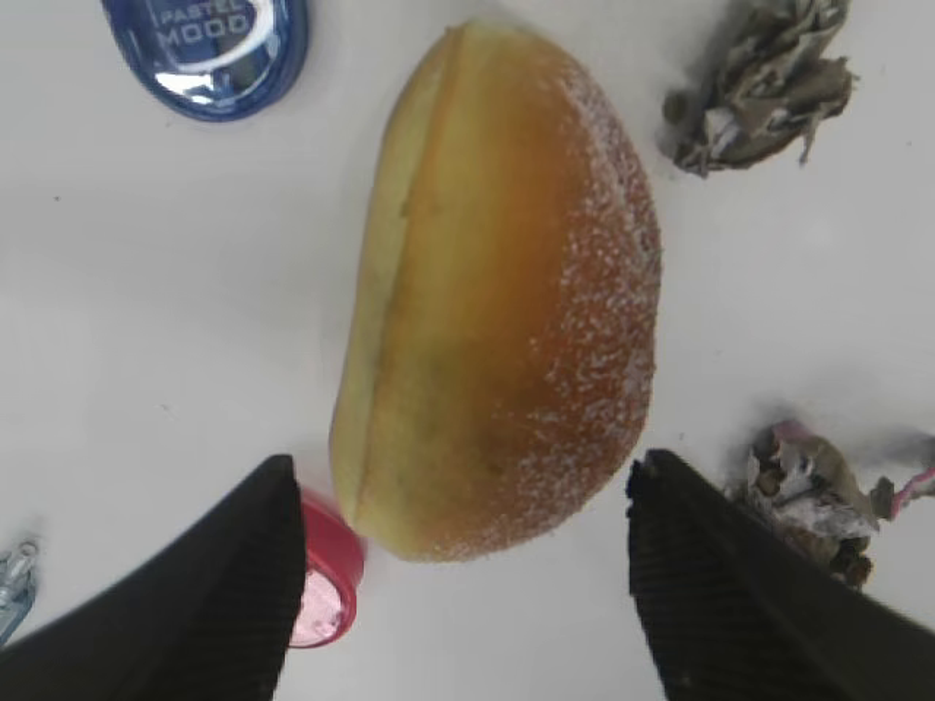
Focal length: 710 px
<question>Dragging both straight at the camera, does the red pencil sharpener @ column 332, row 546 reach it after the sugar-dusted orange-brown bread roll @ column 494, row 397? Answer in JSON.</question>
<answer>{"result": "yes"}</answer>
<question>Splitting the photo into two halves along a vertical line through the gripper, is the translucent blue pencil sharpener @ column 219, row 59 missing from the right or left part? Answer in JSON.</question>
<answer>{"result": "right"}</answer>
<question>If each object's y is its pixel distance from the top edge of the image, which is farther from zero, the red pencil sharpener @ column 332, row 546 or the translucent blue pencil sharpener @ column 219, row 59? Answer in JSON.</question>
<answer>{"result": "the red pencil sharpener"}</answer>
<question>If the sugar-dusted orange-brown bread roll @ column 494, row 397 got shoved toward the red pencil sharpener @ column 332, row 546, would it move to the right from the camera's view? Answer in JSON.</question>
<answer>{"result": "no"}</answer>
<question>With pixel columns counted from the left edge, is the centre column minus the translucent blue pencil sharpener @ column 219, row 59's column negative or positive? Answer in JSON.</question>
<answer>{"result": "positive"}</answer>
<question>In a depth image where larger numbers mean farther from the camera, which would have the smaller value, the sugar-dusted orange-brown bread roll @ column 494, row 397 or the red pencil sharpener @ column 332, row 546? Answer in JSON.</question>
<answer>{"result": "the sugar-dusted orange-brown bread roll"}</answer>
